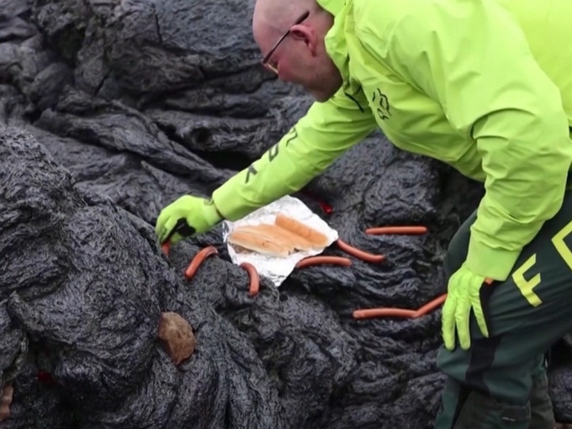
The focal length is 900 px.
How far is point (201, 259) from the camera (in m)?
2.820
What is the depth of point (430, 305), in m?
3.139
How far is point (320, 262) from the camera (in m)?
3.074
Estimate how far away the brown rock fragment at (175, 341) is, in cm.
237.3
